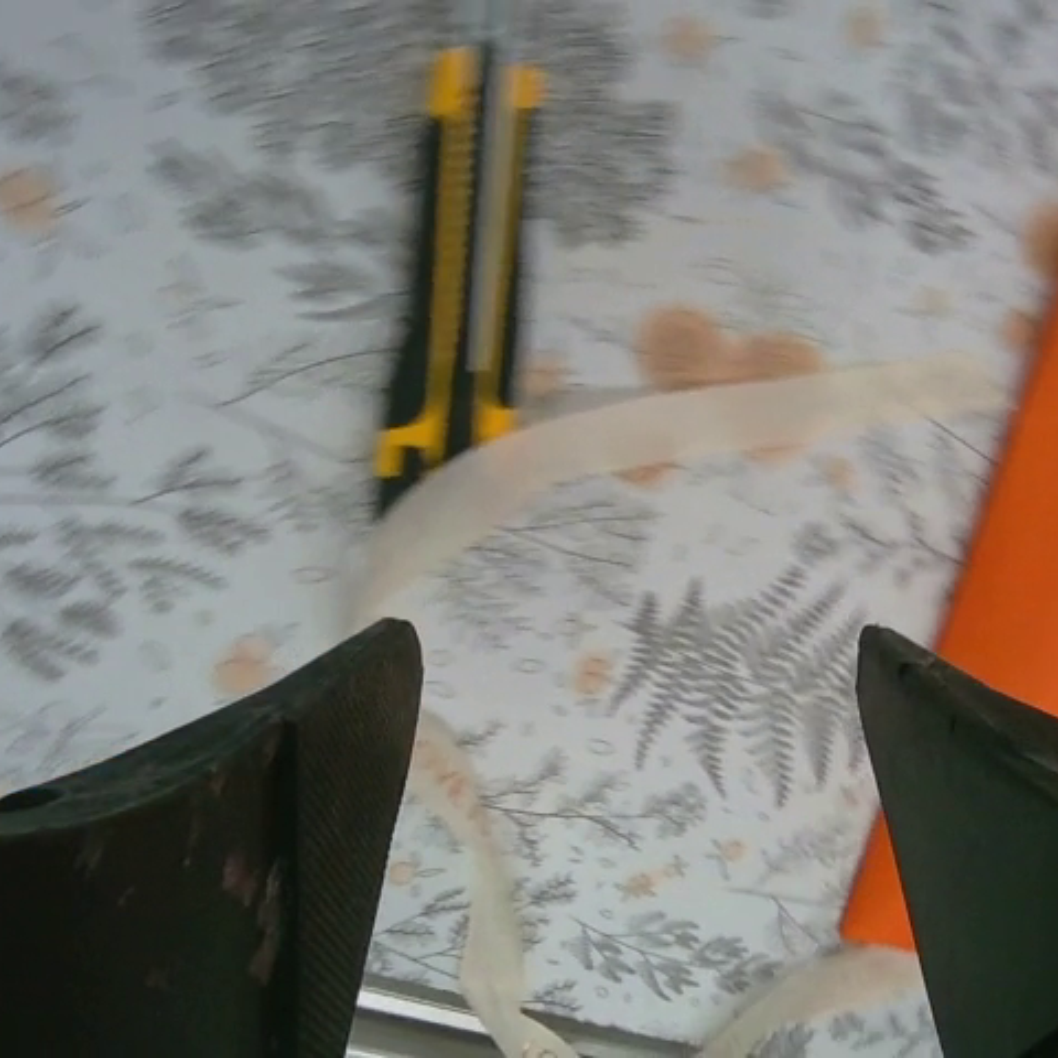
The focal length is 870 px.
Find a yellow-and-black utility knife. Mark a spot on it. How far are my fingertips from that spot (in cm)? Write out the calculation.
Where the fingertips would meet: pixel (635, 639), depth ≈ 14.9 cm
Yellow-and-black utility knife: pixel (452, 384), depth ≈ 25.5 cm
Forward = object depth − fingertip depth = 25.5 − 14.9 = 10.6 cm
Right of the fingertips ≈ -5.3 cm
Down from the fingertips ≈ -6.2 cm
Straight-line distance = √(forward² + right² + down²) = √(10.6² + (-5.3)² + (-6.2)²) = 13.4 cm
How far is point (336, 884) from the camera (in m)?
0.109
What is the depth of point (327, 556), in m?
0.269
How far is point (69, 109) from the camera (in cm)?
21.8
